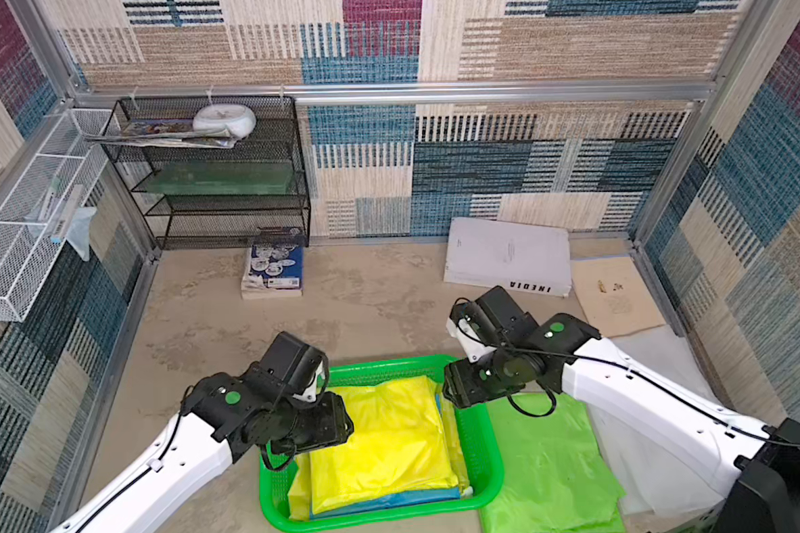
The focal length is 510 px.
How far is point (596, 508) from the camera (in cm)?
82.3
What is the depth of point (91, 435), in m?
0.99
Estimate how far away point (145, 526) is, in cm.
44.4
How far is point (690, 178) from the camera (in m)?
1.07
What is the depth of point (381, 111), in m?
1.01
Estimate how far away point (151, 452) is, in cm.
48.2
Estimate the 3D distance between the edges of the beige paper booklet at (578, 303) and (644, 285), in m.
0.16
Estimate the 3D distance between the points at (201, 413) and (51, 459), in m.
0.57
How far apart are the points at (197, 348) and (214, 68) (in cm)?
53.9
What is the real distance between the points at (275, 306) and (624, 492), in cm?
74.2
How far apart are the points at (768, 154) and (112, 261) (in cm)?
126.3
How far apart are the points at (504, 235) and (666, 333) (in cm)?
39.4
